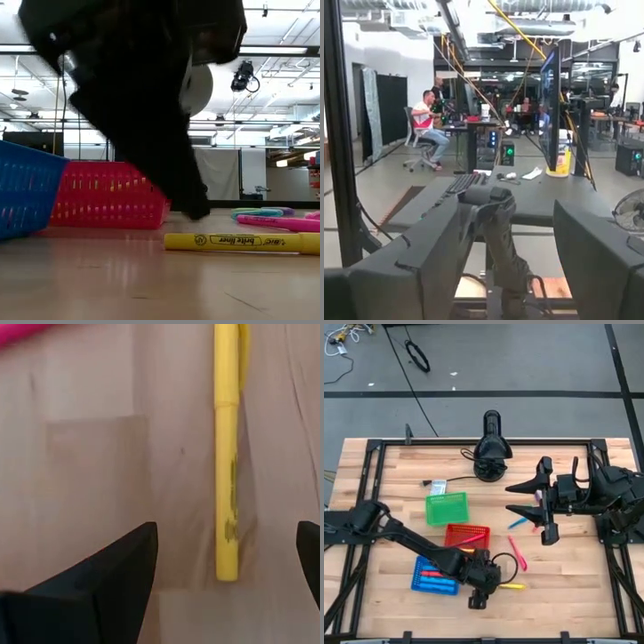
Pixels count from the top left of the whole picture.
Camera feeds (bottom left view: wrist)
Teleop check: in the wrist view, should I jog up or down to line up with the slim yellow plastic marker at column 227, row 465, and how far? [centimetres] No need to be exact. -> 2 up
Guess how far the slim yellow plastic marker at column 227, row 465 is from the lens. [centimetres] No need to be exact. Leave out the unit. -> 13
